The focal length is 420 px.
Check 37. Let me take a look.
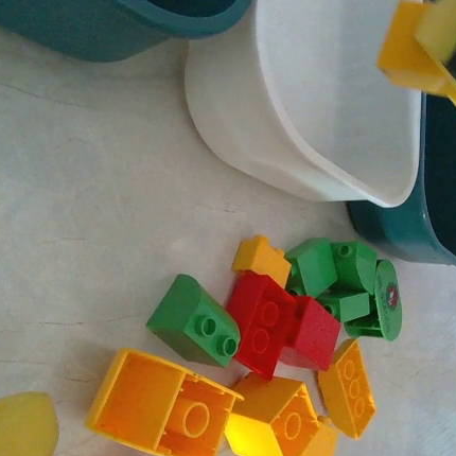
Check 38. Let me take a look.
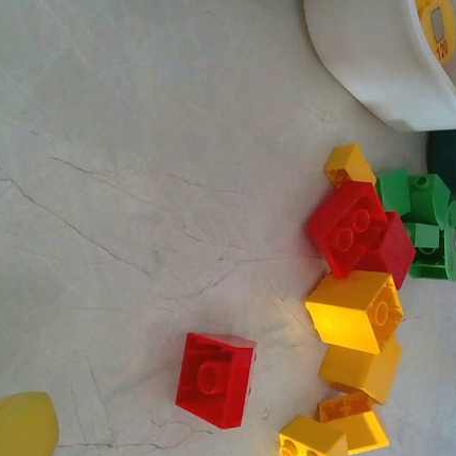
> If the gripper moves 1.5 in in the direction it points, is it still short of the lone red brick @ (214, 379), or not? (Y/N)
Y
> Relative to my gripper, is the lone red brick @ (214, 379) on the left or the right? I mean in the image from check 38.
left
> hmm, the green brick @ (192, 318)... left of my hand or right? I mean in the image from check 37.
left
